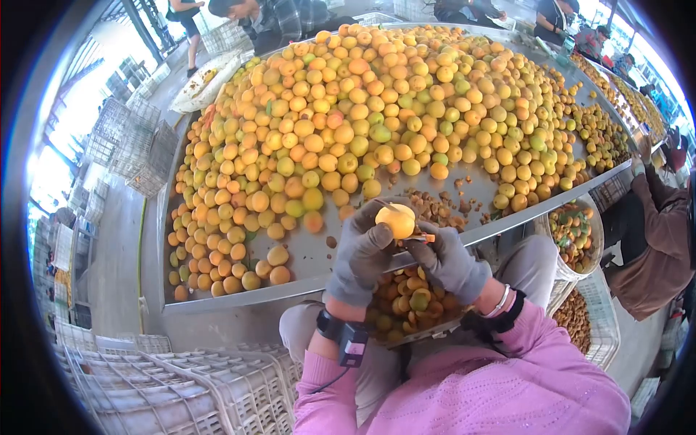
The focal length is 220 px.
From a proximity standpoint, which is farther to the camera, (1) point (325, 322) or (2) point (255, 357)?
(2) point (255, 357)

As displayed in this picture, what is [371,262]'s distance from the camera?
281mm

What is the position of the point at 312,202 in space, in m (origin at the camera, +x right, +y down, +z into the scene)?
(-0.113, -0.035, 0.456)

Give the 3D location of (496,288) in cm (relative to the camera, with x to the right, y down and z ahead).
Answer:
(19.1, 10.1, 27.4)

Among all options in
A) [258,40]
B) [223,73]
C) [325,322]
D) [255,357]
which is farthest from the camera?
[258,40]

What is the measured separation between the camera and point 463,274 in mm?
273

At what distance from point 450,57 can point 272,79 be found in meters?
0.446

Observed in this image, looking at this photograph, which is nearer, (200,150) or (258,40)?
(200,150)

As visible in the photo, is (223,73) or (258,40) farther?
(258,40)

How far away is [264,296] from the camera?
38.3cm

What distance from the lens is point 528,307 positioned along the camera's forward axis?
10.39 inches

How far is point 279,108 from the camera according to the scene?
0.459m

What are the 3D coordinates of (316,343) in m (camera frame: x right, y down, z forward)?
(-0.075, 0.186, 0.292)

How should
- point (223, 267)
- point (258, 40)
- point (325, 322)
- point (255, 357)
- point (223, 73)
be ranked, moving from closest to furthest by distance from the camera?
1. point (325, 322)
2. point (223, 267)
3. point (255, 357)
4. point (223, 73)
5. point (258, 40)

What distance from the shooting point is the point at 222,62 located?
0.718 meters

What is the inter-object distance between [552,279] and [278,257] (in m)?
0.592

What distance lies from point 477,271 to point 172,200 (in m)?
0.823

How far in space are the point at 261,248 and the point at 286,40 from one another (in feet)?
3.264

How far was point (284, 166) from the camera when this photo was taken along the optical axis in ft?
1.546

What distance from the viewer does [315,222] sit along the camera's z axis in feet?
1.465

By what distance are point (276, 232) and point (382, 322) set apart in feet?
1.170

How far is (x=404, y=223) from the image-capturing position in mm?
252

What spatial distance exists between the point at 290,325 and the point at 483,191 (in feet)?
1.686
